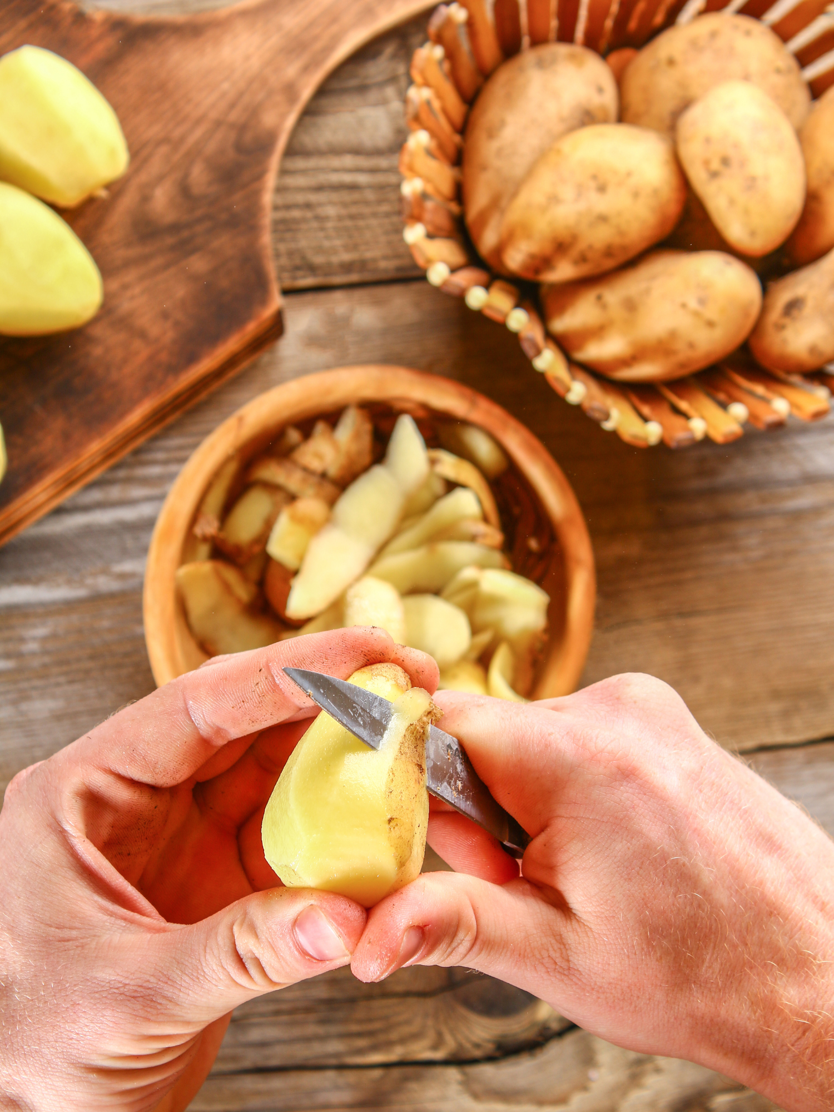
is the paring knife at x=437, y=753 thinner than 0.8 centimetres across
(Y/N)
Answer: N
Is the wooden bowl at x=390, y=395's width bigger than 9.8 centimetres? (Y/N)
Answer: Y
The potato at x=355, y=799: how wide, in cm?
Answer: 4.2
Estimate the physical length of the potato at x=355, y=799 from the picture. I need it in cm.
Answer: 6.4
